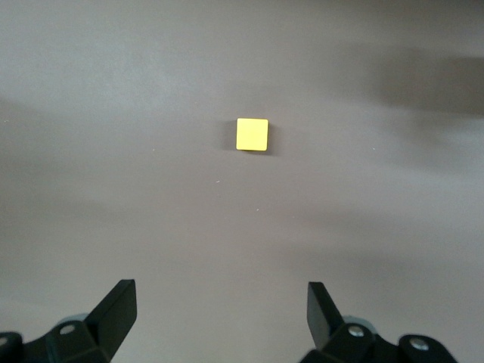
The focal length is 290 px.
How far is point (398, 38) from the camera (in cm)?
47.8
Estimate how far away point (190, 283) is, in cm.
56.7
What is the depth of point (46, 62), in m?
0.508
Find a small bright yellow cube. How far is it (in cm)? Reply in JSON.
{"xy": [252, 130], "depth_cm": 47.1}
